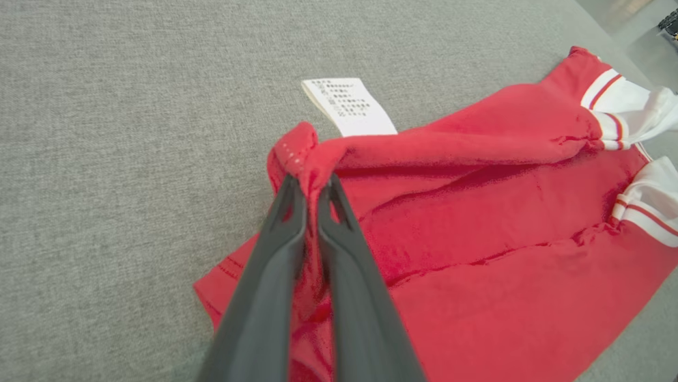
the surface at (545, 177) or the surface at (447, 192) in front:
the surface at (447, 192)
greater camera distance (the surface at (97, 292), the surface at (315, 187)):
the surface at (97, 292)
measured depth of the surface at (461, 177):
8.3 inches
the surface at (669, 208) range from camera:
10.4 inches
